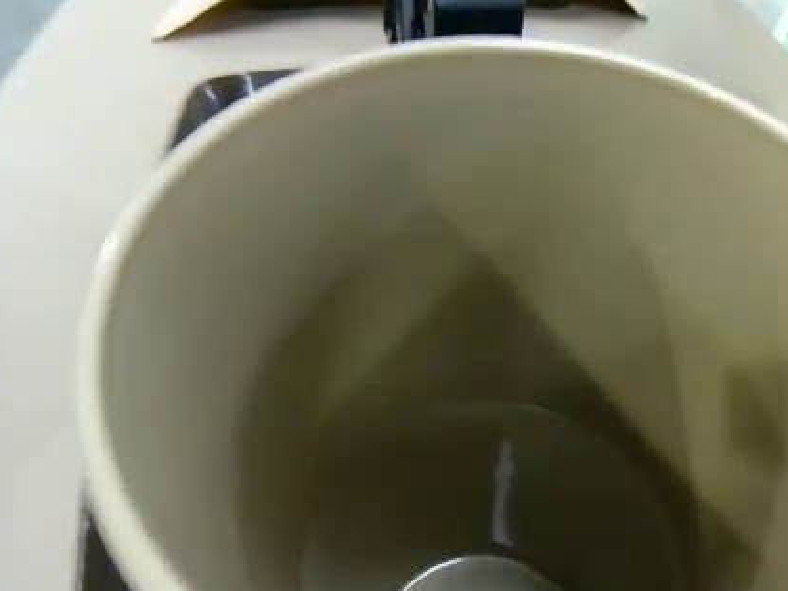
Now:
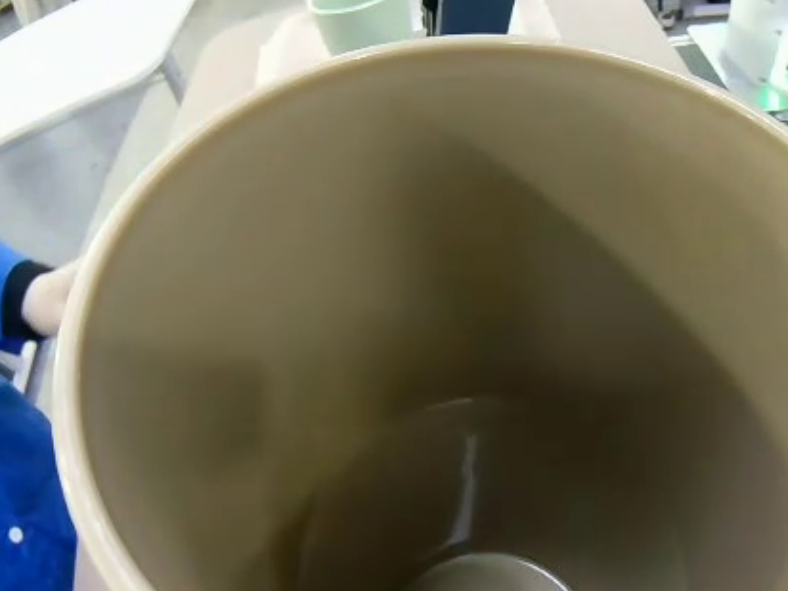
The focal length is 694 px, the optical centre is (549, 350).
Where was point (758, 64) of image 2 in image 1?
[758, 24]
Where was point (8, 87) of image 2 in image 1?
out of view
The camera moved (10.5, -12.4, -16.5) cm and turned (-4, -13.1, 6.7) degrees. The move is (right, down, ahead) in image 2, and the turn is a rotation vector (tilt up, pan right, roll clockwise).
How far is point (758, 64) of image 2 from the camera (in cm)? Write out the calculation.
In image 1: (758, 24)
Lens distortion: too large to triangulate
Estimated depth ≈ 85.9 cm
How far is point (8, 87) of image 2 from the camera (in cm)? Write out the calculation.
In image 1: out of view, so can't triangulate
Estimated depth ≈ 96.1 cm
